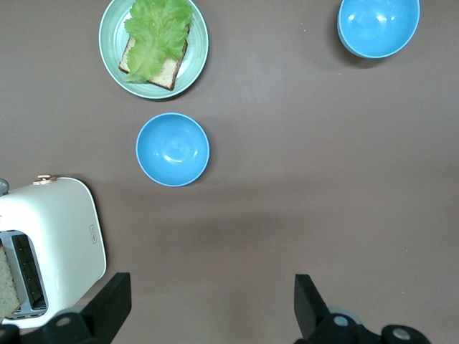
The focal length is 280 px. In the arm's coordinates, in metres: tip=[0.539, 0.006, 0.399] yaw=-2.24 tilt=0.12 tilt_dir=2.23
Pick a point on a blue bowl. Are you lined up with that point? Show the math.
Blue bowl: pixel (173, 150)
Going straight down, the gripper lands at: (232, 165)
Error right in the image ≈ -0.116 m
Error up in the image ≈ 0.035 m
Image right, in the arm's axes = (cos(yaw), sin(yaw)) = (cos(-2.24), sin(-2.24)) = (-0.620, -0.784)
Image up, in the arm's axes = (-sin(yaw), cos(yaw)) = (0.784, -0.620)
Move = error right · image right + error up · image up = -0.116 · (-0.620, -0.784) + 0.035 · (0.784, -0.620) = (0.099, 0.069) m
Goal = tip + move = (0.539, 0.006) + (0.099, 0.069) = (0.638, 0.075) m
Distance to move = √(0.099² + 0.069²) = 0.121 m
Lined up (within 0.02 m)? 0.121 ≥ 0.02, so no
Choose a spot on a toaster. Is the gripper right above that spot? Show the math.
Toaster: pixel (50, 227)
Going straight down, the gripper lands at: (232, 165)
Error right in the image ≈ -0.284 m
Error up in the image ≈ -0.068 m
Image right, in the arm's axes = (cos(yaw), sin(yaw)) = (cos(-2.24), sin(-2.24)) = (-0.620, -0.784)
Image up, in the arm's axes = (-sin(yaw), cos(yaw)) = (0.784, -0.620)
Move = error right · image right + error up · image up = -0.284 · (-0.620, -0.784) + (-0.068) · (0.784, -0.620) = (0.123, 0.265) m
Goal = tip + move = (0.539, 0.006) + (0.123, 0.265) = (0.662, 0.271) m
Distance to move = √(0.123² + 0.265²) = 0.292 m
Lined up (within 0.02 m)? 0.292 ≥ 0.02, so no
